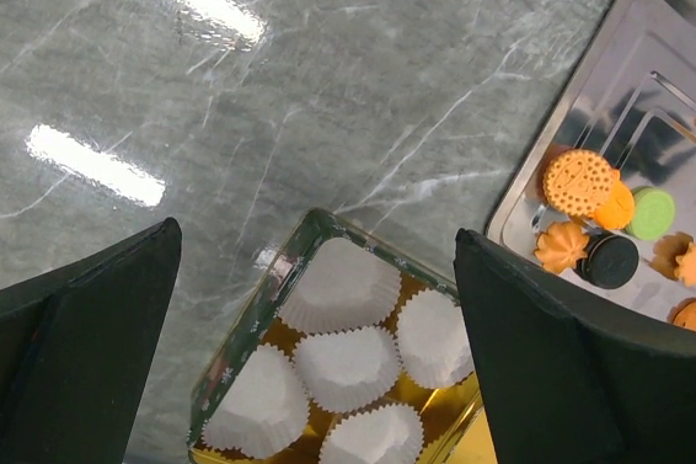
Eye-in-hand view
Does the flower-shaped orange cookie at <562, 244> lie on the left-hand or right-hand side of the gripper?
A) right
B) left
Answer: A) right
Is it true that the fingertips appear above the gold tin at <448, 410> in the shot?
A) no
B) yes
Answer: B) yes
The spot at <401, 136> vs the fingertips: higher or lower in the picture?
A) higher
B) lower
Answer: A) higher
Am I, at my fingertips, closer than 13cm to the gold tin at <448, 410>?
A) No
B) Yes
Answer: A) No
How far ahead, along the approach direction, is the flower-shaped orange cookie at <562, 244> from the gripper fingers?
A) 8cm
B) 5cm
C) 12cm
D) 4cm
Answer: C) 12cm
